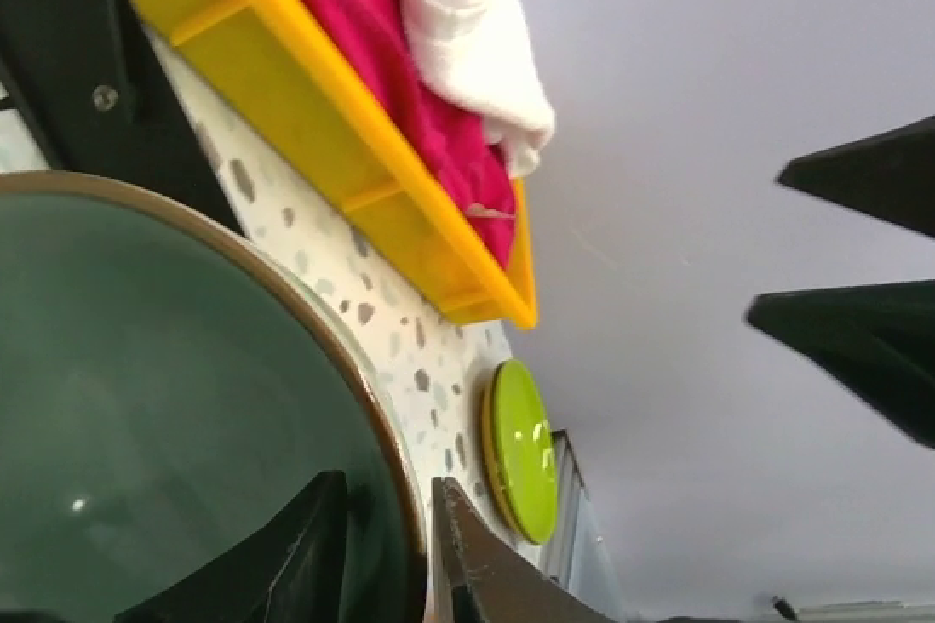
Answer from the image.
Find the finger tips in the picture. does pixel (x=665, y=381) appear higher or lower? Higher.
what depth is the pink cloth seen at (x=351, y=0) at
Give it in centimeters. 26.7
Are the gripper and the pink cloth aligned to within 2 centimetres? No.
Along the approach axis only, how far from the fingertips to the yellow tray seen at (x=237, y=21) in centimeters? 19.4
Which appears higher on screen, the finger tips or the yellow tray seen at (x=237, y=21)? The yellow tray seen at (x=237, y=21).
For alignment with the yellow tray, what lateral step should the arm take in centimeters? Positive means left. 6.3
